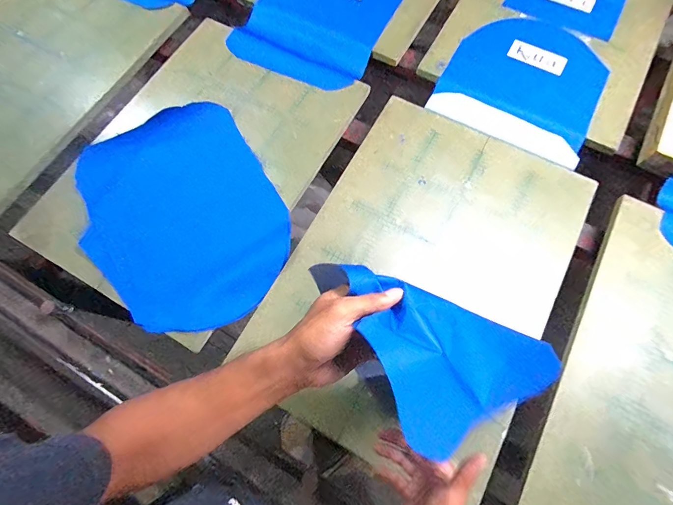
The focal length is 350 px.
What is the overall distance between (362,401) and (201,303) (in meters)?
0.32

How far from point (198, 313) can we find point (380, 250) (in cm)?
34.5

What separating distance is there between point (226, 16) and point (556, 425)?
1.19 m

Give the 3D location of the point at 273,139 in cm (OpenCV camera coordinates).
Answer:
(-13.1, -23.5, 73.7)

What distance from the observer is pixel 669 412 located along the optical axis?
548 millimetres

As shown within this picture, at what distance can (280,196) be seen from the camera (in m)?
0.70

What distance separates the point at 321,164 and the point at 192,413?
531 mm

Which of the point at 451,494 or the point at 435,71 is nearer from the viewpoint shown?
the point at 451,494

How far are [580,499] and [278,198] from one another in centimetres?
69.4

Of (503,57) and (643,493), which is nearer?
(643,493)

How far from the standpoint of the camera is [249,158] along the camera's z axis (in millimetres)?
722

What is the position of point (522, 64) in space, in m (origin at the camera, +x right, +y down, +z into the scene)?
(0.420, -0.424, 0.795)

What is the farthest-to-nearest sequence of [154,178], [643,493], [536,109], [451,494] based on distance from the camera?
[536,109]
[154,178]
[643,493]
[451,494]

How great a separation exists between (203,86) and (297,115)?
0.25 m

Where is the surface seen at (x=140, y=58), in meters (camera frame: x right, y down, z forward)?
(-0.469, -0.463, 0.844)

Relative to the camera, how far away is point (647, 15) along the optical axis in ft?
2.65

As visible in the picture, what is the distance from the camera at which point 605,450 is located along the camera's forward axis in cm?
52.7

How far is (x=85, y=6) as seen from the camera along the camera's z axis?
870mm

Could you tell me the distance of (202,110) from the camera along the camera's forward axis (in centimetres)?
72.3

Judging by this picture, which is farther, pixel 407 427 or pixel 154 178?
pixel 154 178

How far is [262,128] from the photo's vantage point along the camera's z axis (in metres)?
0.74

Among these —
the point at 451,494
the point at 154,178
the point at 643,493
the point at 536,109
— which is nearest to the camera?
the point at 451,494

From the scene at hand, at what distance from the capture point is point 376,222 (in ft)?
2.21
